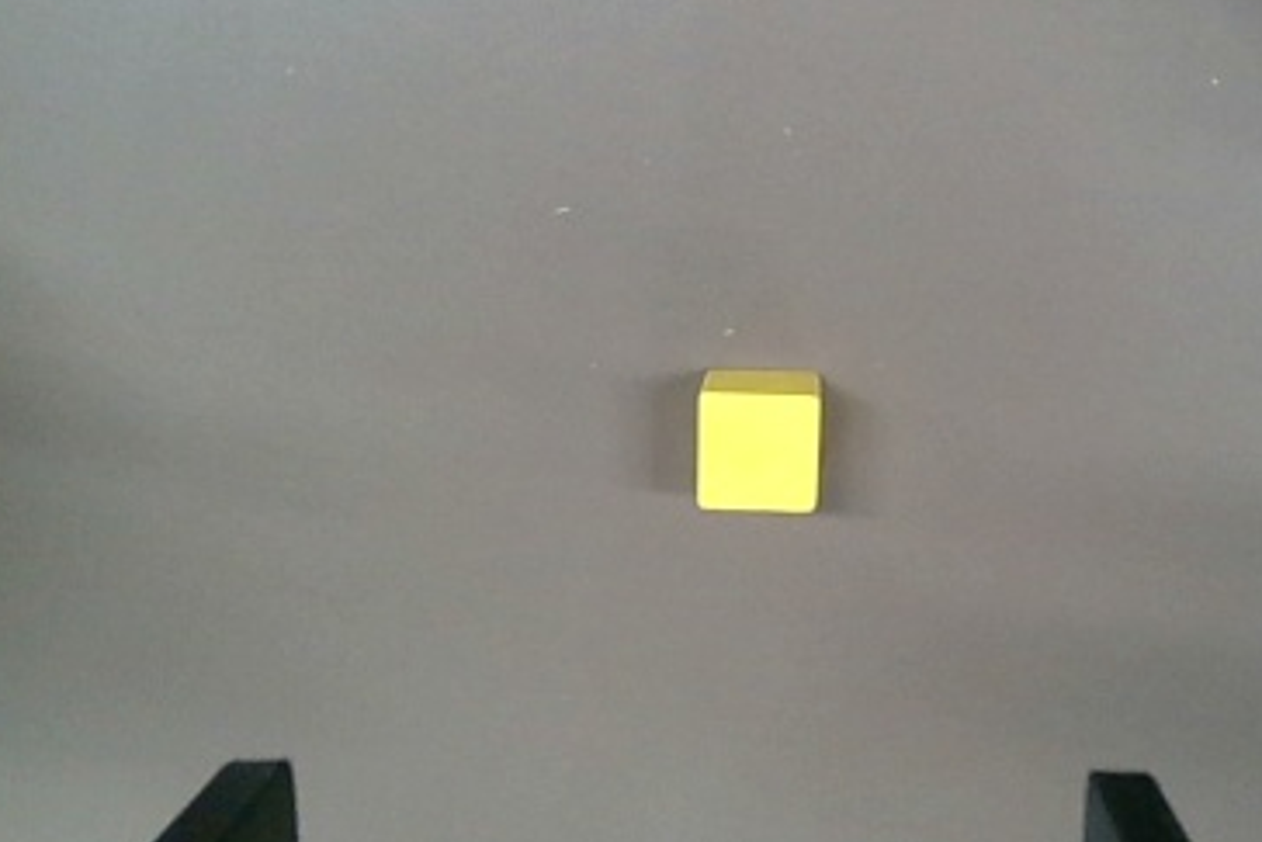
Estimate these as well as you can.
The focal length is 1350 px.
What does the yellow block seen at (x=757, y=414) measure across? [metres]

0.050 metres

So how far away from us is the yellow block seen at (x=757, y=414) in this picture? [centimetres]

55.1 centimetres

